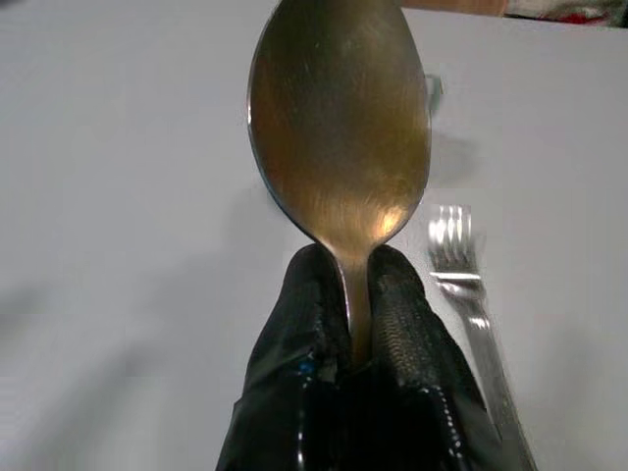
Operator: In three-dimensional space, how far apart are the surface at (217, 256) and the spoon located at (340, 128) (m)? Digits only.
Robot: 0.144
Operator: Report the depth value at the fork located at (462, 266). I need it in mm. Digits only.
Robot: 228
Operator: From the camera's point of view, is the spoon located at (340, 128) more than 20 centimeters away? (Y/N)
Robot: N
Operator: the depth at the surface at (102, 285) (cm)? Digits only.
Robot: 21.2
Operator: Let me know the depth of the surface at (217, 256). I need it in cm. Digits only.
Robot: 22.7
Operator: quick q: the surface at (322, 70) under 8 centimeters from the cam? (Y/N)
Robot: N
